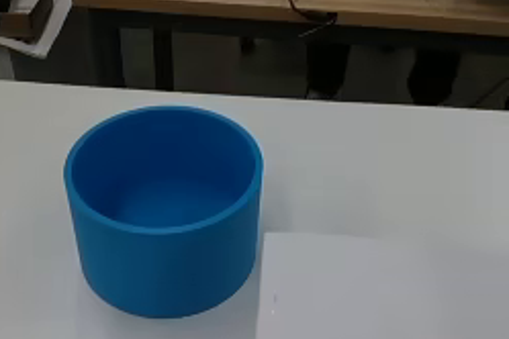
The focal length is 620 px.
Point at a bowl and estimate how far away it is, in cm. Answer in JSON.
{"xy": [160, 209], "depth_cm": 60.7}
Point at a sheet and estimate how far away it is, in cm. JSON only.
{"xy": [366, 335], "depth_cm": 30.1}
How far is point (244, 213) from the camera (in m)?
0.481
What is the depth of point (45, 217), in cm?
61.2
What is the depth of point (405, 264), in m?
0.333
